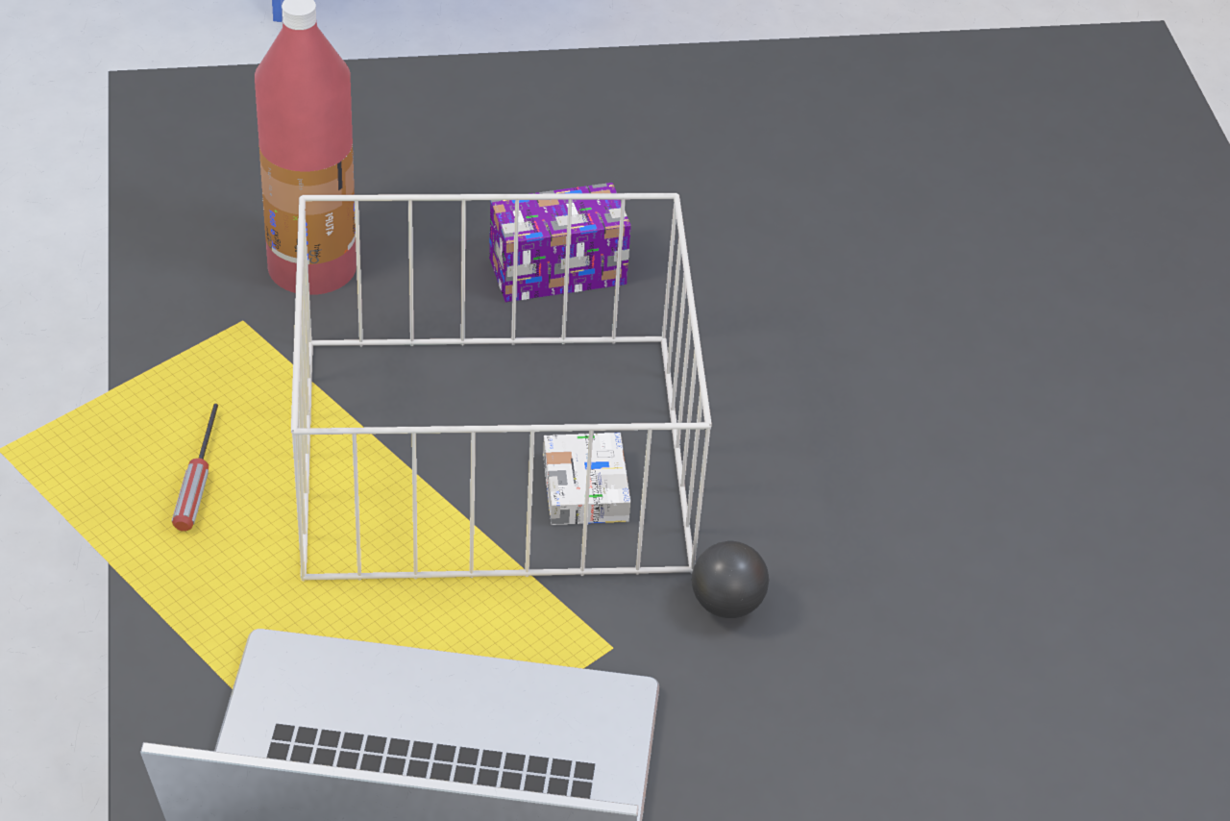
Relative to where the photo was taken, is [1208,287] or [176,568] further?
[1208,287]

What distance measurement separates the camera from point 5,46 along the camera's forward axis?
3643 millimetres

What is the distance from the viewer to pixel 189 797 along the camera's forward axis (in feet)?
5.595

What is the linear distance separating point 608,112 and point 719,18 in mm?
1302

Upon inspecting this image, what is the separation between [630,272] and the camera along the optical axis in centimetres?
235.8

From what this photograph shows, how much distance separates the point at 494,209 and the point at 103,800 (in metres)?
0.865

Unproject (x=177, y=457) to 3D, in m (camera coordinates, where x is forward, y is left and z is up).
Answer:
(2.145, 0.399, -0.042)

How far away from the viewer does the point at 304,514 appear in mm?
2060

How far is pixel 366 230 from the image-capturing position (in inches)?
93.81

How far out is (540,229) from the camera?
2.278 meters

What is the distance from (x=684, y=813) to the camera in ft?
6.217

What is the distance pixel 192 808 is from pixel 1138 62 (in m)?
1.464

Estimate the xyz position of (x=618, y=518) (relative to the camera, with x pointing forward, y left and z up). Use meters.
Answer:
(2.112, -0.003, -0.097)

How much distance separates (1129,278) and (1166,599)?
0.431m

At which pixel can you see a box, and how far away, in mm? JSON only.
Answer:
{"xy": [551, 243], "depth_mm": 2278}

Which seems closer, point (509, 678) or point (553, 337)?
point (509, 678)

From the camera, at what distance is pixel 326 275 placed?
2297 mm

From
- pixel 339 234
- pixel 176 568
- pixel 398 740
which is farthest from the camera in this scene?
pixel 339 234
